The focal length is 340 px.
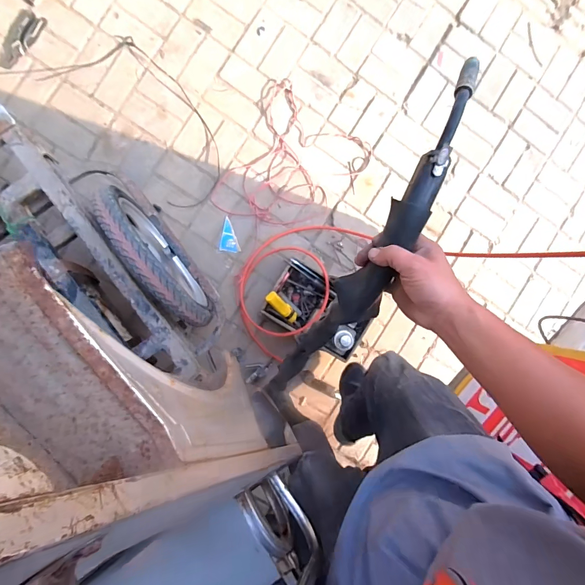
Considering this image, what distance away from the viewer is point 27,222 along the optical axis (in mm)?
781

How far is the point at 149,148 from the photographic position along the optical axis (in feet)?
3.747

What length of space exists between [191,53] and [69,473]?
1274 millimetres

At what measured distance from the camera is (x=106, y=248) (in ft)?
2.648

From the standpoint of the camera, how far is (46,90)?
108.8cm

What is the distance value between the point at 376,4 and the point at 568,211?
103.4 centimetres

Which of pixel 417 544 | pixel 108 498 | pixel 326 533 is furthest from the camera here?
pixel 326 533

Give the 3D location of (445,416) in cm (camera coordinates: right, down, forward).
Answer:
(24.6, 19.9, 54.6)

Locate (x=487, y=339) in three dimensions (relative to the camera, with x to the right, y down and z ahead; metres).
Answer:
(0.187, 0.045, 0.326)

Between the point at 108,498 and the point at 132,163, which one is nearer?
the point at 108,498

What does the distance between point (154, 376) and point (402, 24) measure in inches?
55.87

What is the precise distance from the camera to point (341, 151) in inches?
47.73

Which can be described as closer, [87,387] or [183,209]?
[87,387]

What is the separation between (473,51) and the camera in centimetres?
120.2

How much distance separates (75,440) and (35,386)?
6.1 cm

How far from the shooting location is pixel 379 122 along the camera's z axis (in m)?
1.202

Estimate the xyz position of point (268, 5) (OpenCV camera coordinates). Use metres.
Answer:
(-0.082, -0.966, 1.144)

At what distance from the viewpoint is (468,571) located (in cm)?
25.0

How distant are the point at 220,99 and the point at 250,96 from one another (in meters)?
0.105

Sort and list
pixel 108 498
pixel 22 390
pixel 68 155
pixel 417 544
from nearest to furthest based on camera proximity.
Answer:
1. pixel 108 498
2. pixel 22 390
3. pixel 417 544
4. pixel 68 155

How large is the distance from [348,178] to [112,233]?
2.657 ft

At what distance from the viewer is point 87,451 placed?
0.314m

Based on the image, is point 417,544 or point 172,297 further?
point 172,297
